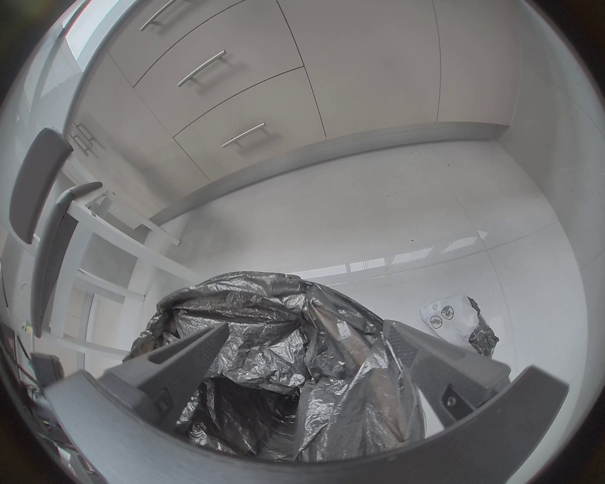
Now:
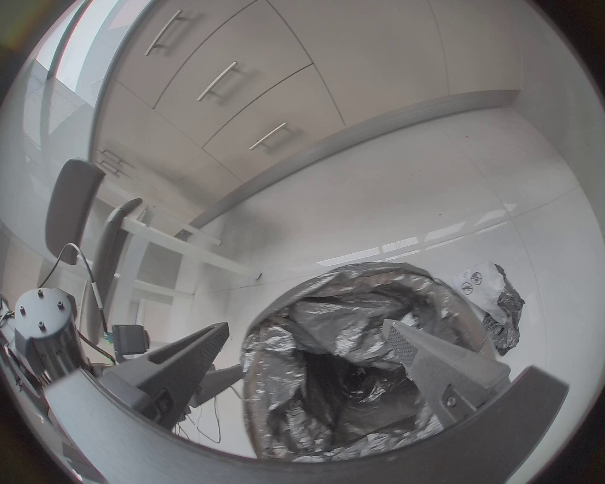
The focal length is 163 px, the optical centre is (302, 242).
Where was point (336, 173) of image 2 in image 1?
[309, 184]
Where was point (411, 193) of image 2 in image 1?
[383, 215]
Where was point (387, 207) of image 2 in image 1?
[356, 226]
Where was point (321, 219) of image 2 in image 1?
[286, 231]
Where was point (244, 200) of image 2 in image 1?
[211, 200]
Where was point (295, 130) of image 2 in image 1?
[273, 134]
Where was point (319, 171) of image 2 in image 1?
[292, 181]
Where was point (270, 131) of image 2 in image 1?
[247, 130]
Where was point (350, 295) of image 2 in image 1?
moved
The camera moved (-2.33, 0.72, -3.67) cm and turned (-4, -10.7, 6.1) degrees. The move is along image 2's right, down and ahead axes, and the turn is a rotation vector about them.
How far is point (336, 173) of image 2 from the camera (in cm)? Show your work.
Match in image 1: (309, 184)
Lens distortion: small
Without the rotation = (309, 184) rotated by (4, 10.7, -6.1) degrees = (333, 167)
Disparity in y = 167 − 173 = -6 px, too small to triangulate
Depth ≈ 55.2 cm
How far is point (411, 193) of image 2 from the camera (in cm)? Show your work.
Match in image 1: (383, 215)
Lens distortion: too large to triangulate
Depth ≈ 38.0 cm
